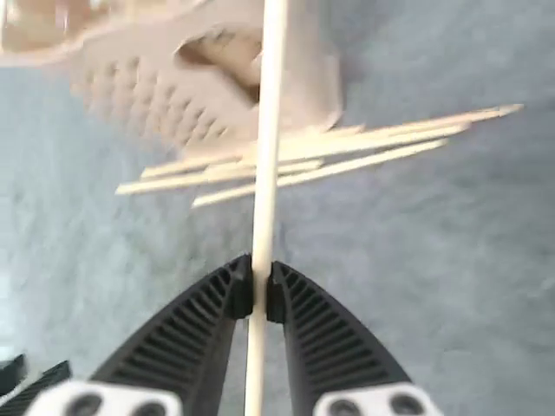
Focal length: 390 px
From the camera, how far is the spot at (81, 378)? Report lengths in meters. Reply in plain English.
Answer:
The spot at (81, 378) sits 0.34 meters from the camera.
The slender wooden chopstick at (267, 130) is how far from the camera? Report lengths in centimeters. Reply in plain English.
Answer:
Seen from the camera, the slender wooden chopstick at (267, 130) lies at a depth of 11 centimeters.
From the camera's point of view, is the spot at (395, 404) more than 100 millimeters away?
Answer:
no
